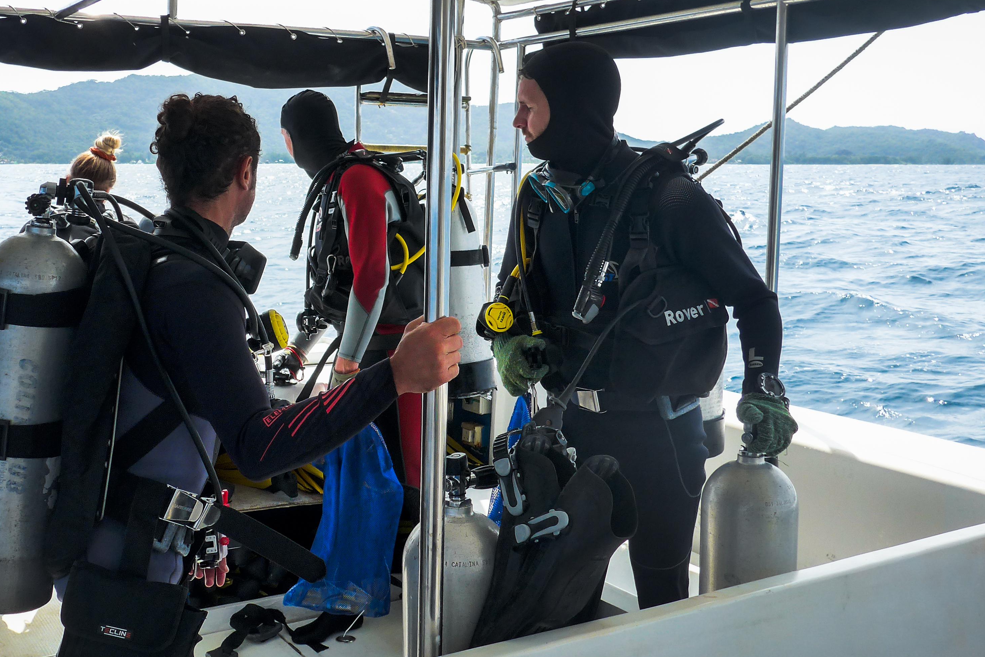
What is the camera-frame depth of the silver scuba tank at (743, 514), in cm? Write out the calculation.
Opposite edges: (742, 453), (741, 584)
Physical span parallel to the image plane ~ 23.8 cm
Span in the image = sqrt((742 - 741)**2 + (584 - 453)**2) = 131 px
Focal length ~ 880 px
Depth = focal length * physical span / span in the image = 880 * 23.8 / 131 = 159.9 cm
